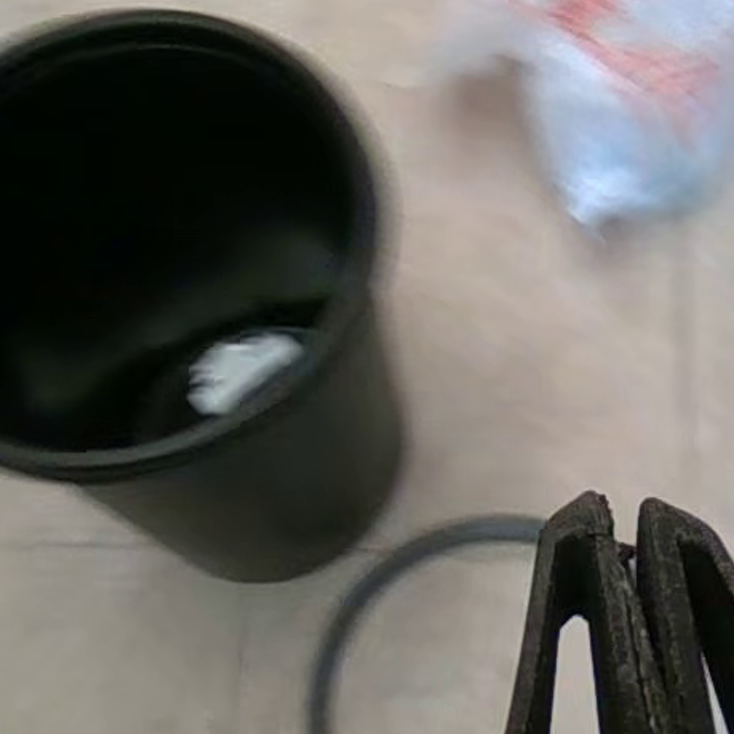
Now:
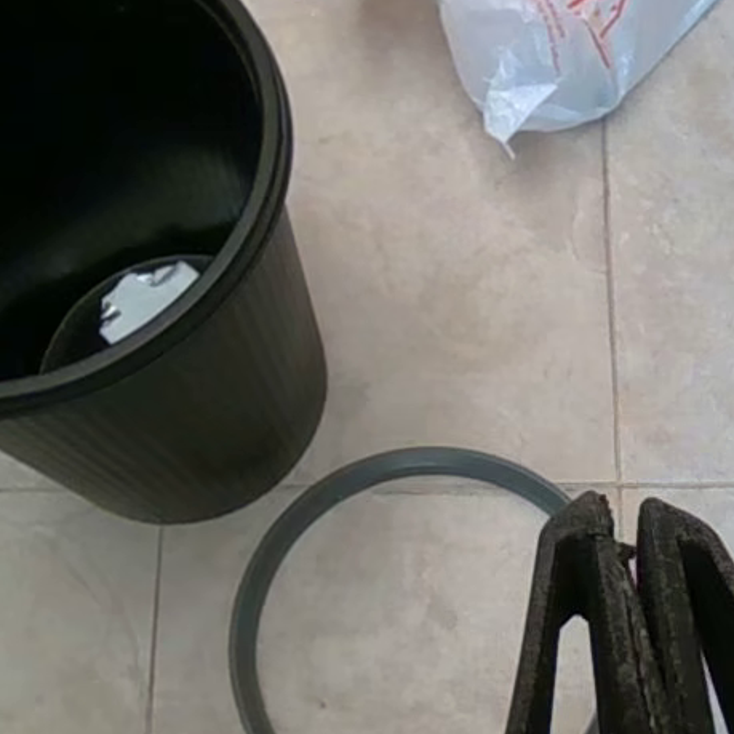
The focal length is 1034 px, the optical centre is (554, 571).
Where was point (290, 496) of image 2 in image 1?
[368, 560]
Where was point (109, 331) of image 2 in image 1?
[205, 398]
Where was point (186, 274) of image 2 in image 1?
[279, 345]
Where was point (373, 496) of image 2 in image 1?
[449, 561]
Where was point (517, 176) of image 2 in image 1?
[600, 258]
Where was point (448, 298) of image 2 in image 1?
[527, 372]
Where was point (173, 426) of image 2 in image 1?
[266, 492]
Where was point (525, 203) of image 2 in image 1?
[606, 284]
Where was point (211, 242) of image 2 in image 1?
[304, 315]
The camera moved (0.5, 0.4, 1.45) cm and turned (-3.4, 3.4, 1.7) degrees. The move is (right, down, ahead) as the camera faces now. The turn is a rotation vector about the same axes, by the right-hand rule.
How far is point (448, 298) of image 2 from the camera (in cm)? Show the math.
Same point in image 1: (527, 372)
Lens distortion: small
Corrected for the turn = (527, 372) rotated by (3.4, -3.4, -1.7) degrees = (458, 309)
Parallax in y = 309 - 298 = 11 px
Pixels from centre = 309 - 571 = -262 px
Depth = (focal length * move down - pixels from centre * move ahead) / parallax = (1034 * 0.4 - (-262) * 1.45) / 11 = (413.6 - (-379.9)) / 11 = 793.5 / 11 = 72.1 cm
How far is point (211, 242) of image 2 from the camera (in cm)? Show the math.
Same point in image 1: (304, 315)
Lens distortion: small
Corrected for the turn = (304, 315) rotated by (3.4, -3.4, -1.7) degrees = (225, 253)
Parallax in x = 225 - 211 = 14 px
Pixels from centre = 225 - 554 = -329 px
Depth = (focal length * move right - pixels from centre * move ahead) / parallax = (1034 * 0.5 - (-329) * 1.45) / 14 = (517 - (-477.05)) / 14 = 994.05 / 14 = 71.0 cm
